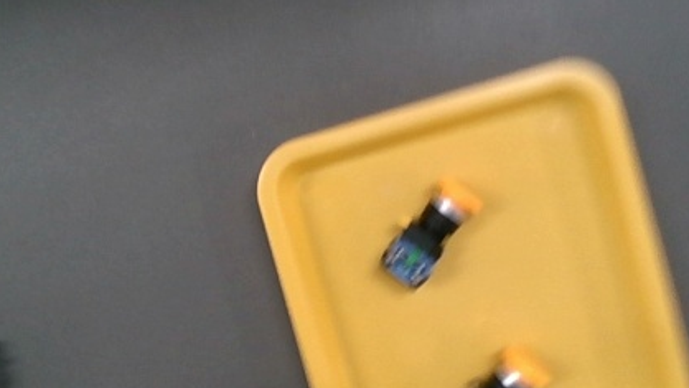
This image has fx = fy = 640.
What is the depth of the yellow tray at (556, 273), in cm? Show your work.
Actual size ≈ 27.1 cm
Edge pixels: (307, 371), (666, 272)
Size in the image = √((666 - 307)² + (371 - 272)²) = 372 px
Depth = focal length × actual size / size in the image = 640 × 27.1 / 372 = 46.6 cm
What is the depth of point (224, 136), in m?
0.495
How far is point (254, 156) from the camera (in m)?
0.495
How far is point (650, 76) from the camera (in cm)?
47.1
